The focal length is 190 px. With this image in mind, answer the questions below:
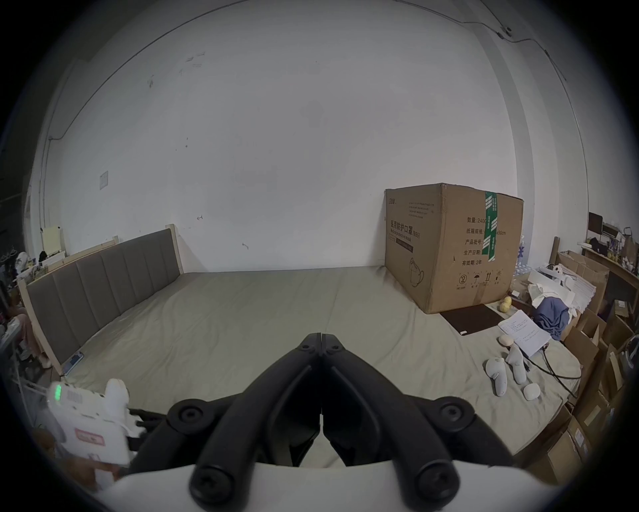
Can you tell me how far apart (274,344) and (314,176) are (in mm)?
944

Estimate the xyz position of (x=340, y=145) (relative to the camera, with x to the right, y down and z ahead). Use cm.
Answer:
(13.3, -68.1, 103.1)

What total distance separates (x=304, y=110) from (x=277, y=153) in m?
0.339

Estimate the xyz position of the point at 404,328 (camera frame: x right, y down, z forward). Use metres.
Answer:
(0.297, 0.250, 0.590)

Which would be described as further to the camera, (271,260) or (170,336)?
(271,260)

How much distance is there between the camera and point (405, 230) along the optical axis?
2.876ft

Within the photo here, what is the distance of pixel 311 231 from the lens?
1187 millimetres

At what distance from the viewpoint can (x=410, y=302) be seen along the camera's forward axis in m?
0.752

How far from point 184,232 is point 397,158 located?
5.185 ft

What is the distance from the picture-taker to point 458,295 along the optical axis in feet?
2.075

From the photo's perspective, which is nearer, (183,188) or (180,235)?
(183,188)

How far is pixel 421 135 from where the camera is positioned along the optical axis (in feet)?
3.220

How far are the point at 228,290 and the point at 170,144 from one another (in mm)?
1216

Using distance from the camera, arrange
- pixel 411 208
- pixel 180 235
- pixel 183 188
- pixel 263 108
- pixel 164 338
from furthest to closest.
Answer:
1. pixel 180 235
2. pixel 183 188
3. pixel 263 108
4. pixel 411 208
5. pixel 164 338

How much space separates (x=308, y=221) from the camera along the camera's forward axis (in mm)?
1170

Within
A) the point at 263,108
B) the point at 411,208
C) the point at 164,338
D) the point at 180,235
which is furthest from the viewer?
the point at 180,235

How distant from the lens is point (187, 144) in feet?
3.265

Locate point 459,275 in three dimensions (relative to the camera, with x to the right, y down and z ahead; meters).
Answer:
(0.544, 0.072, 0.607)

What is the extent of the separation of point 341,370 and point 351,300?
76.2cm

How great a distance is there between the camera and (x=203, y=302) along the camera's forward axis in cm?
79.7

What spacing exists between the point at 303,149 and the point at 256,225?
568 millimetres

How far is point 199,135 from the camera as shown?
982mm

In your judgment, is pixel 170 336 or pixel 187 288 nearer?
pixel 170 336
